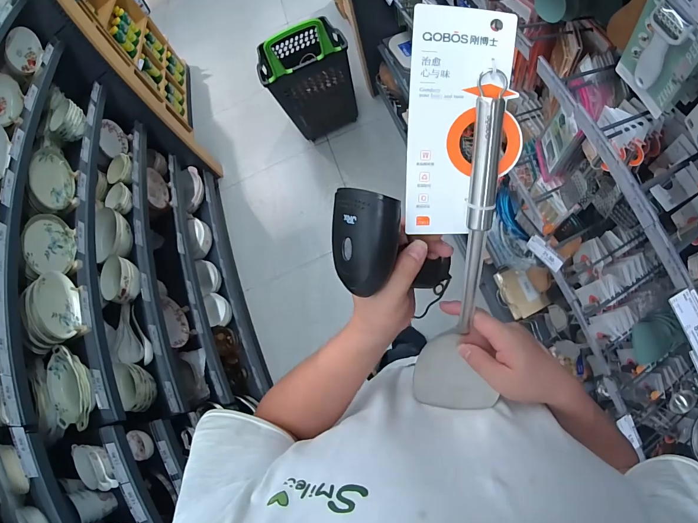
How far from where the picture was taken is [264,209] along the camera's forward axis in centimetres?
179.8

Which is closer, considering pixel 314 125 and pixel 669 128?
pixel 669 128

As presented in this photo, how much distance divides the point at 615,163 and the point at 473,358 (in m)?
0.33

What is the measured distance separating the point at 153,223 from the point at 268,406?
4.473 feet

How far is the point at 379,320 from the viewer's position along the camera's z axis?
0.34 metres

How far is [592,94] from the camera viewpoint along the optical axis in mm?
466

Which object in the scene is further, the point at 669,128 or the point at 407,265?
the point at 669,128

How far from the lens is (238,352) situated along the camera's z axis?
151.1cm

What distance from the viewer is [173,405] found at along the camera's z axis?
0.97 meters

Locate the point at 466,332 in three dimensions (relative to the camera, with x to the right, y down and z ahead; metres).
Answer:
(0.120, 0.076, 0.362)

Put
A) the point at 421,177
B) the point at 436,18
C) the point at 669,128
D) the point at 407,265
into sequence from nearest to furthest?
the point at 436,18, the point at 421,177, the point at 407,265, the point at 669,128

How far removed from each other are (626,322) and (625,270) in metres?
0.14

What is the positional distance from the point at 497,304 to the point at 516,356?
110.3cm

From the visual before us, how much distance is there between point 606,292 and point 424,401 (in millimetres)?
636

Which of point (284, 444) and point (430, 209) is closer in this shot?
point (430, 209)

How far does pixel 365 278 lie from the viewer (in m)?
0.31

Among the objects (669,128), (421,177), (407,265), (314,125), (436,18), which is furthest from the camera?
(314,125)

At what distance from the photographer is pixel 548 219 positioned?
2.709ft

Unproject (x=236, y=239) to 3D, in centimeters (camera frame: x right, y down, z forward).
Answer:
(-59.1, -10.2, 182.8)

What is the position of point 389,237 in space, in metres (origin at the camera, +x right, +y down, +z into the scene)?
(0.032, -0.019, 0.291)

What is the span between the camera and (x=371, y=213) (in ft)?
0.95

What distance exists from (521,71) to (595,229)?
444 millimetres

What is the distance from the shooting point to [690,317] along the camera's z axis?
30.7 centimetres
